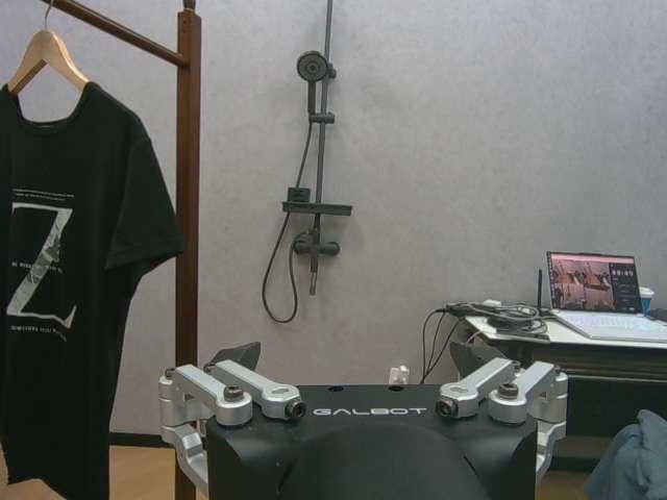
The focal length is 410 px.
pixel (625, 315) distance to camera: 150.8 centimeters
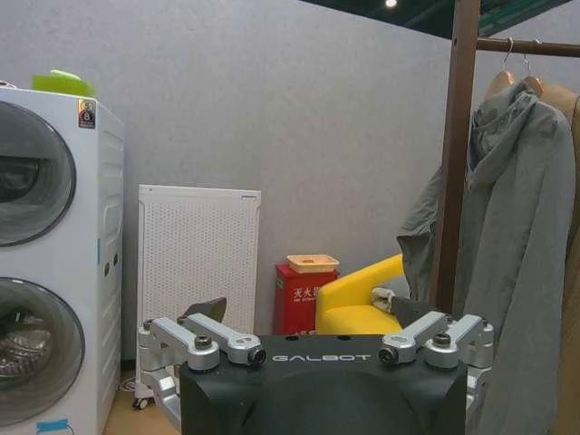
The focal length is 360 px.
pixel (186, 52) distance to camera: 194.3 centimeters
